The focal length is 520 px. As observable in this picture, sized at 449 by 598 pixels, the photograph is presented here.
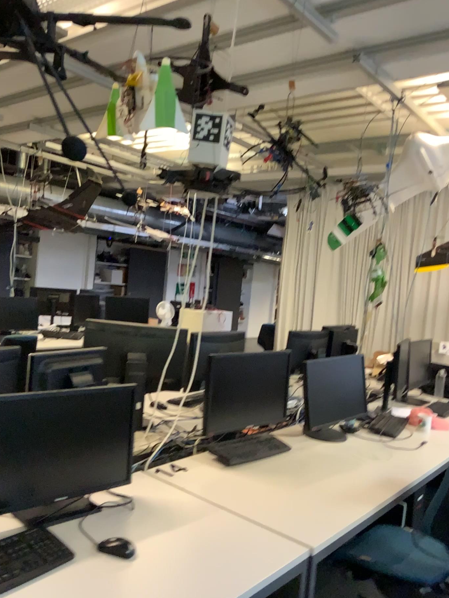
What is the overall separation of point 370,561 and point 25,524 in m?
1.40

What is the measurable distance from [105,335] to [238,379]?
771 mm

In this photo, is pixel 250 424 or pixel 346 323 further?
pixel 346 323

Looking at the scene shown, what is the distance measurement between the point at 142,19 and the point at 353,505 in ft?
5.90

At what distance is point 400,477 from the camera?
231 cm

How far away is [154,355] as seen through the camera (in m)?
2.79

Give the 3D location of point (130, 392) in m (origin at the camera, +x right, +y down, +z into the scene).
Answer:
(-0.35, 0.35, 1.96)

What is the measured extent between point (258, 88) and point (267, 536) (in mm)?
2826

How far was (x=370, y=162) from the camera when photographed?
314 centimetres

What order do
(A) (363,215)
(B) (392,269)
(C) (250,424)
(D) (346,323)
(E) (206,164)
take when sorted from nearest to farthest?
(E) (206,164) < (C) (250,424) < (A) (363,215) < (D) (346,323) < (B) (392,269)

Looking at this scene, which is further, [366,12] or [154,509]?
[366,12]

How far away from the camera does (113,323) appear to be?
290cm

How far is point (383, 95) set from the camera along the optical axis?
10.6 feet

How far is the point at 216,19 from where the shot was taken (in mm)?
2641

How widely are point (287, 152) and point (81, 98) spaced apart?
2539 millimetres

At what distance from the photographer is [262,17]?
2.55m

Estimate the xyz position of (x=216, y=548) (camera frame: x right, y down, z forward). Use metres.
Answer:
(-0.02, 0.75, 1.57)

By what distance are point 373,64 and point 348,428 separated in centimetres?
208

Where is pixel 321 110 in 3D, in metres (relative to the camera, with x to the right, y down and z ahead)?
(0.84, -1.62, 4.48)

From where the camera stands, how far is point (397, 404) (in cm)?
372

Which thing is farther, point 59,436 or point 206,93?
point 206,93

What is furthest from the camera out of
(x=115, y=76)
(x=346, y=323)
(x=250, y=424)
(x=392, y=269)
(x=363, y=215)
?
(x=392, y=269)

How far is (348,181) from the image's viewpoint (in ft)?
9.80
